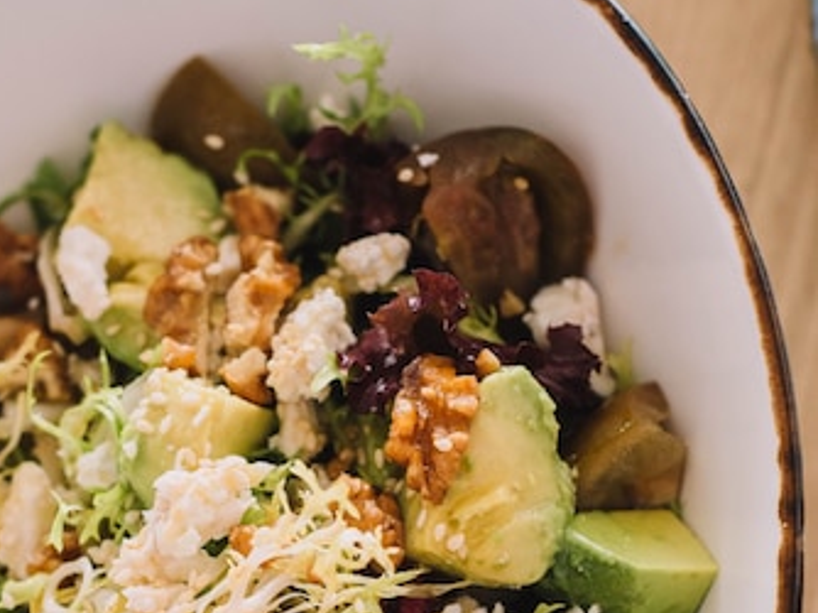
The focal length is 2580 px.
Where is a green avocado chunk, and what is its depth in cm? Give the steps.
Position in the image: (138, 226)
Opposite edges: (126, 361), (148, 138)
Size in the image = sqrt((148 - 126)**2 + (361 - 138)**2) = 224 px
Actual size ~ 4.7 cm
Depth = focal length * actual size / size in the image = 2580 * 4.7 / 224 = 54.1 cm
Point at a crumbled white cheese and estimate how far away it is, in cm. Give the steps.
Position in the image: (187, 521)
Opposite edges: (121, 584), (246, 459)
Size in the image = sqrt((246 - 121)**2 + (584 - 459)**2) = 177 px
Actual size ~ 3.4 cm
Depth = focal length * actual size / size in the image = 2580 * 3.4 / 177 = 49.6 cm
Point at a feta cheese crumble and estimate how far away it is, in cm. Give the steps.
Position in the image: (84, 268)
Opposite edges: (74, 224), (94, 317)
Size in the image = sqrt((94 - 74)**2 + (317 - 224)**2) = 95 px
Actual size ~ 2.0 cm
Depth = focal length * actual size / size in the image = 2580 * 2.0 / 95 = 54.3 cm
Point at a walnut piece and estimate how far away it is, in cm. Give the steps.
Position in the image: (432, 425)
Opposite edges: (424, 496), (439, 356)
Size in the image = sqrt((439 - 424)**2 + (496 - 356)**2) = 141 px
Actual size ~ 2.7 cm
Depth = focal length * actual size / size in the image = 2580 * 2.7 / 141 = 49.4 cm
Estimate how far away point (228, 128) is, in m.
0.541
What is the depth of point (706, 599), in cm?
49.7
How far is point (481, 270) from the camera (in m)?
0.521
